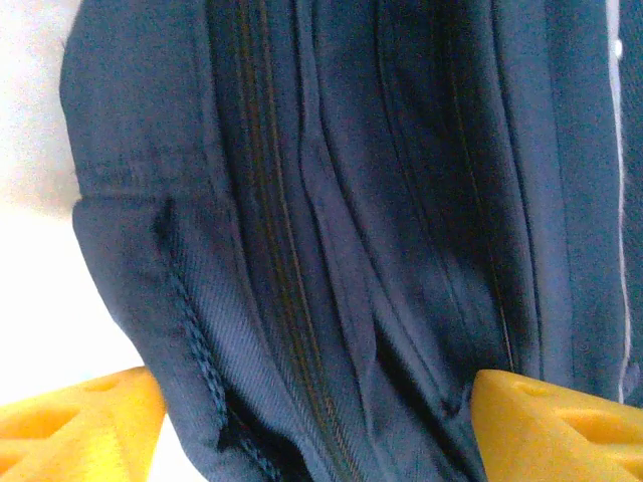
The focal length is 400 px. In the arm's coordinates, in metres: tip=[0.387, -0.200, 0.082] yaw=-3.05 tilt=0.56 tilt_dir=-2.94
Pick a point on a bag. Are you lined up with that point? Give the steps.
Bag: pixel (347, 208)
Where the gripper would land: (318, 388)
Error right in the picture: about 0.012 m
Error up in the picture: about 0.041 m
Picture right, in the arm's axes = (cos(yaw), sin(yaw)) = (cos(-3.05), sin(-3.05)) = (-0.996, -0.091)
Picture up, in the arm's axes = (-sin(yaw), cos(yaw)) = (0.091, -0.996)
Move = error right * picture right + error up * picture up = 0.012 * (-0.996, -0.091) + 0.041 * (0.091, -0.996) = (-0.008, -0.042) m
Goal = tip + move = (0.387, -0.200) + (-0.008, -0.042) = (0.379, -0.242) m
Distance to move = sqrt((-0.008)^2 + (-0.042)^2) = 0.043 m
Lined up (within 0.02 m)? 0.043 >= 0.02, so no
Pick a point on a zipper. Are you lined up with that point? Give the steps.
Zipper: pixel (257, 89)
Where the gripper would land: (318, 388)
Error right in the picture: about -0.004 m
Error up in the picture: about 0.067 m
Picture right, in the arm's axes = (cos(yaw), sin(yaw)) = (cos(-3.05), sin(-3.05)) = (-0.996, -0.091)
Picture up, in the arm's axes = (-sin(yaw), cos(yaw)) = (0.091, -0.996)
Move = error right * picture right + error up * picture up = -0.004 * (-0.996, -0.091) + 0.067 * (0.091, -0.996) = (0.010, -0.066) m
Goal = tip + move = (0.387, -0.200) + (0.010, -0.066) = (0.397, -0.266) m
Distance to move = sqrt(0.010^2 + (-0.066)^2) = 0.067 m
Lined up (within 0.02 m)? 0.067 >= 0.02, so no
